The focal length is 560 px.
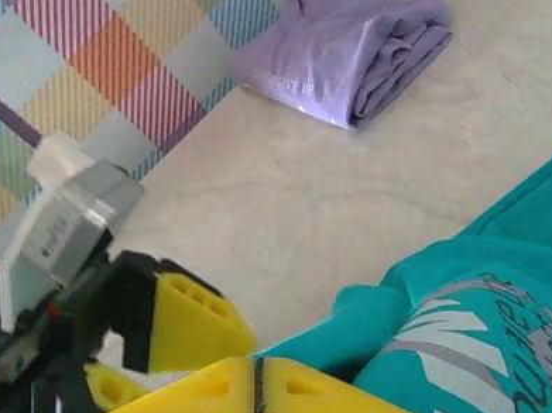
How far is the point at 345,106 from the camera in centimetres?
52.3

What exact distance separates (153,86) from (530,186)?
0.508 metres

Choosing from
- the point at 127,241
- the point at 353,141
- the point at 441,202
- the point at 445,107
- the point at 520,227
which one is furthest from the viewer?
the point at 127,241

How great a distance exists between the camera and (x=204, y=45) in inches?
29.49

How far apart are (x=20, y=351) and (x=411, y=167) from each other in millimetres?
357

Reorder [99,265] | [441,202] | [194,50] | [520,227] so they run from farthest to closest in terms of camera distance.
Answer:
[194,50] > [441,202] > [520,227] > [99,265]

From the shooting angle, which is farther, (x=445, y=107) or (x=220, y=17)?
(x=220, y=17)

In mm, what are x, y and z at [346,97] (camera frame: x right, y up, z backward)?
(66, 103, -522)

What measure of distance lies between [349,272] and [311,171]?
0.132 m

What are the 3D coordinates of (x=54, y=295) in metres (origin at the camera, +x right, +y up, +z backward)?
(-0.096, -0.039, -0.239)

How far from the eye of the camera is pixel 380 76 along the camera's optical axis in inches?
20.82

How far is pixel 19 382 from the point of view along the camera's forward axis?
8.79 inches

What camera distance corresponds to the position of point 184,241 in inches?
23.52

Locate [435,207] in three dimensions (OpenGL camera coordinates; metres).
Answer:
(0.126, -0.001, -0.446)

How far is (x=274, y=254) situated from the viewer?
514mm

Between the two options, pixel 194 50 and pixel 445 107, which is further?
pixel 194 50

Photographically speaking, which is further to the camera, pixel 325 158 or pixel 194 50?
pixel 194 50

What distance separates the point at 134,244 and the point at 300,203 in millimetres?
225

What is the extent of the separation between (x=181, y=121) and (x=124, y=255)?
1.693 ft

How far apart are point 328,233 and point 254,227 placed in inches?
3.45

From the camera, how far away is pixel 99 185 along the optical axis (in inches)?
8.46

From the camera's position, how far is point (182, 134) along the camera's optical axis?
79.0 cm

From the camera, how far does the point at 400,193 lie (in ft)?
1.557
